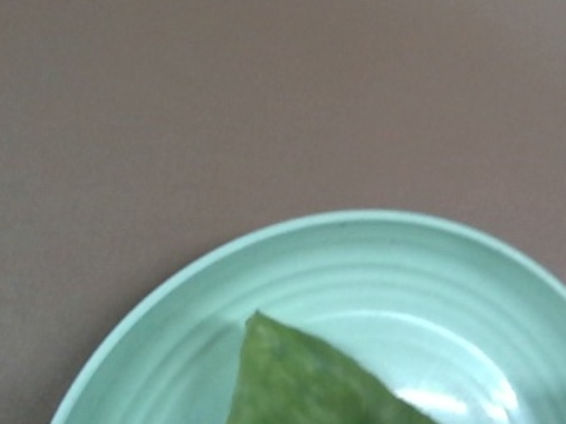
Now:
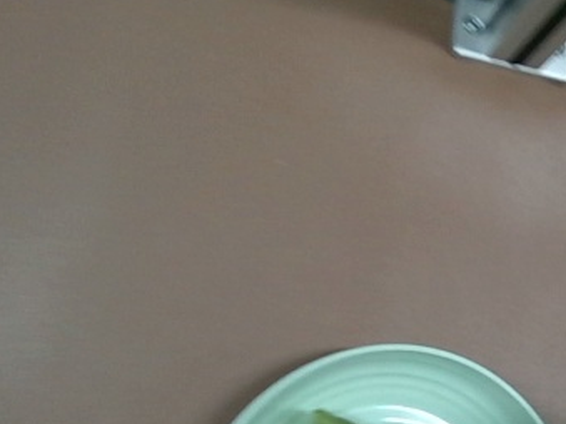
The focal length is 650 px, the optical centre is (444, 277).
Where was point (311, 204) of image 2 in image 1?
[245, 13]
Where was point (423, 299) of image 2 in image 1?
[418, 161]
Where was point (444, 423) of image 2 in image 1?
[456, 339]
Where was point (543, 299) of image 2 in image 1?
out of view
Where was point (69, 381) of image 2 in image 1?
out of view
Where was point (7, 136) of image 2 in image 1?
out of view
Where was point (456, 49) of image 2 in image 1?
out of view
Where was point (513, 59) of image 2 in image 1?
out of view
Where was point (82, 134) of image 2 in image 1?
out of view
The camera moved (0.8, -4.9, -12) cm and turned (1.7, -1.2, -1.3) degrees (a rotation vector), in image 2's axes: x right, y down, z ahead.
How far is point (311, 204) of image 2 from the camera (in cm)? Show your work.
Same point in image 1: (245, 13)
Lens distortion: small
With the camera's turn undone = (245, 13) rotated by (-1.7, 1.2, 1.3) degrees = (268, 33)
Disparity in y = 33 - 204 = -171 px
Pixels from centre = 33 - 277 = -244 px
Depth = (focal length * move down - pixels from centre * move ahead) / disparity = (650 * (-4.9) - (-244) * (-12)) / (-171) = (-3185 - 2928) / (-171) = -6113 / (-171) = 35.7 cm
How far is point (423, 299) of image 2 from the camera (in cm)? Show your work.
Same point in image 1: (418, 161)
Lens distortion: small
With the camera's turn undone = (418, 161) rotated by (-1.7, 1.2, 1.3) degrees = (434, 180)
Disparity in y = 180 - 299 = -119 px
Pixels from centre = 180 - 277 = -97 px
Depth = (focal length * move down - pixels from centre * move ahead) / disparity = (650 * (-4.9) - (-97) * (-12)) / (-119) = (-3185 - 1164) / (-119) = -4349 / (-119) = 36.5 cm
